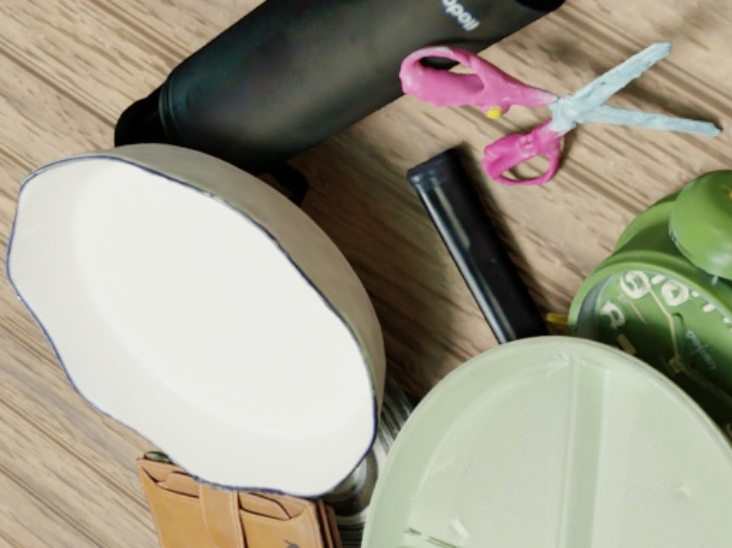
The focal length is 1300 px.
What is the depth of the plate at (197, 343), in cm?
63.8
